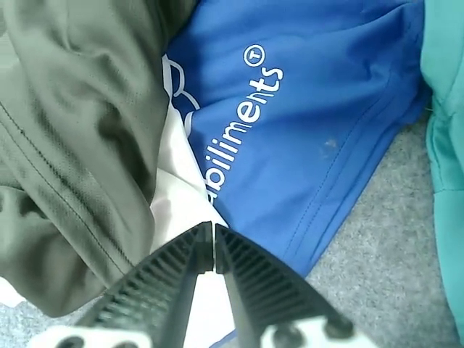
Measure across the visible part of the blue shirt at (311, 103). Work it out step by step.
Actual size ~ 14.0 cm
Edge pixels: (191, 19), (383, 154)
Apparent size = sqrt((383 - 191)**2 + (154 - 19)**2) = 235 px
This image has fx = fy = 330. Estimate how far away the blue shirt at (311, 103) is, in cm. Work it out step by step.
Distance from the camera = focal length * actual size / apparent size = 330 * 14.0 / 235 = 19.7 cm
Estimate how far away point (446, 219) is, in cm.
19.7
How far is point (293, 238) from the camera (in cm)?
21.3
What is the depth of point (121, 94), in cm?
15.7
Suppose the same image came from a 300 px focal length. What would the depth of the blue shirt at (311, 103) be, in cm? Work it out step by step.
Distance from the camera = focal length * actual size / apparent size = 300 * 14.0 / 235 = 17.9 cm
